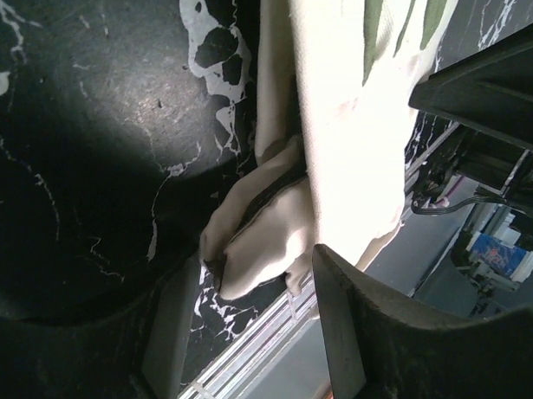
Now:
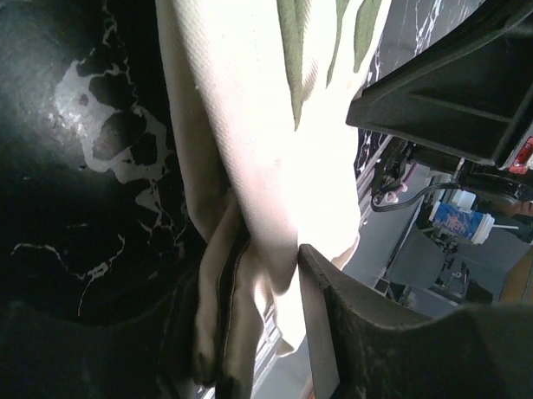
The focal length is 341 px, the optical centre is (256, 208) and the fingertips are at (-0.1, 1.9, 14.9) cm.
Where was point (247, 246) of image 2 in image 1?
[300, 181]
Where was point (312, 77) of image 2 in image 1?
[385, 38]
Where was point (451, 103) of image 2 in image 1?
[519, 92]
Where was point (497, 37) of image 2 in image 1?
out of view
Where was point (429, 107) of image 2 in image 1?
[496, 96]
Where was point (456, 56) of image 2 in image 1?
[531, 45]
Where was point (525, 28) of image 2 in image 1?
out of view
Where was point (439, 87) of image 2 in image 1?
[509, 77]
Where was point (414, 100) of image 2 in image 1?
[481, 88]
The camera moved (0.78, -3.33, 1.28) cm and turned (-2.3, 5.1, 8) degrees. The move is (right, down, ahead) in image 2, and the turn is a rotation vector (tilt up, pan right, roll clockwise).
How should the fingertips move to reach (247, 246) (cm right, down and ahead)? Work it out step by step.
Match in image 1: (300, 181)
Lens distortion: small
Corrected for the turn = (300, 181) rotated by (2.3, -5.1, -8) degrees = (265, 164)
Parallax in y = 164 - 246 = -82 px
Pixels from centre = 164 - 208 = -44 px
Depth = (focal length * move down - pixels from centre * move ahead) / parallax = (341 * (-3.33) - (-44) * 1.28) / (-82) = (-1135.53 - (-56.32)) / (-82) = -1079.21 / (-82) = 13.2 cm
Right of the camera = (x - centre x) * depth / focal length = (247 - 256) * 13.2 / 341 = -0.3 cm
Down from the camera = (y - centre y) * depth / focal length = (246 - 208) * 13.2 / 341 = 1.5 cm
Offset = (right, down, depth) - fingertips = (-0.3, 1.5, 13.2) - (-0.1, 1.9, 14.9) = (-0.2, -0.4, -1.7) cm
Between the fingers? maybe
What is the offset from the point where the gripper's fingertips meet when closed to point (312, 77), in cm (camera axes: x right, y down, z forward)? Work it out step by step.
Match in image 1: (385, 38)
Lens distortion: small
Corrected for the turn = (385, 38) rotated by (2.3, -5.1, -8) degrees = (328, 11)
Parallax in y = 11 - 77 = -66 px
Pixels from centre = 11 - 208 = -197 px
Depth = (focal length * move down - pixels from centre * move ahead) / parallax = (341 * (-3.33) - (-197) * 1.28) / (-66) = (-1135.53 - (-252.16)) / (-66) = -883.37 / (-66) = 13.4 cm
Right of the camera = (x - centre x) * depth / focal length = (312 - 256) * 13.4 / 341 = 2.2 cm
Down from the camera = (y - centre y) * depth / focal length = (77 - 208) * 13.4 / 341 = -5.1 cm
Offset = (right, down, depth) - fingertips = (2.2, -5.1, 13.4) - (-0.1, 1.9, 14.9) = (2.3, -7.0, -1.5) cm
Between the fingers? no
